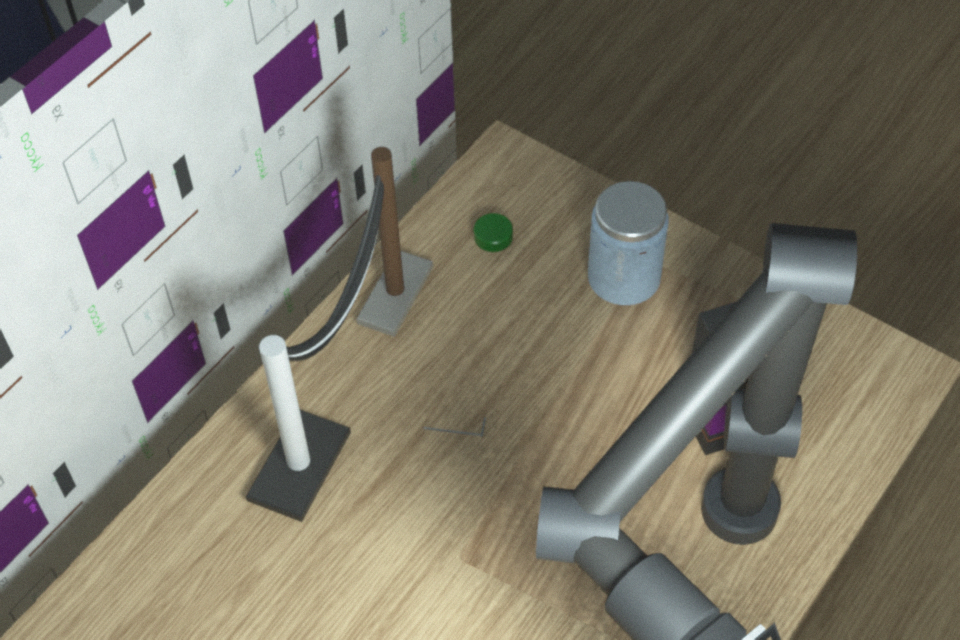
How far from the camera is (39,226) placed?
1.460m

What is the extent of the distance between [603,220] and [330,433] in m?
0.399

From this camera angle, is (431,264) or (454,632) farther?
(431,264)

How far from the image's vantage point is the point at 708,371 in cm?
128.5

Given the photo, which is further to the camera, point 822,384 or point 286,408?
point 822,384

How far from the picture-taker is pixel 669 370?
1795 mm

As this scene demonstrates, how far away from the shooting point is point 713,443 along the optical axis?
1.709m

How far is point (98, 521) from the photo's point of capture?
1.829 m

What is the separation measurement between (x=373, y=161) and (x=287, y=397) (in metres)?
0.275

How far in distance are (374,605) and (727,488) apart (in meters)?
0.399

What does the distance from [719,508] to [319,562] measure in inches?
17.36

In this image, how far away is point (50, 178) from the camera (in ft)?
4.721

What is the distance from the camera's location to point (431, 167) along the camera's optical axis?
2124 millimetres

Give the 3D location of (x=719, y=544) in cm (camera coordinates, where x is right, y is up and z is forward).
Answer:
(26.3, -24.7, 166.3)

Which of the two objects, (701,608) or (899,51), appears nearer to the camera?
(701,608)

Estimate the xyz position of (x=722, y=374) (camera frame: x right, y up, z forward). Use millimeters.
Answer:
(206, -46, 1283)

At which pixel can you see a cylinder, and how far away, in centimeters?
(493, 232), 189.4 centimeters

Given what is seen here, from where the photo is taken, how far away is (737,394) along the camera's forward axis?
151.4cm
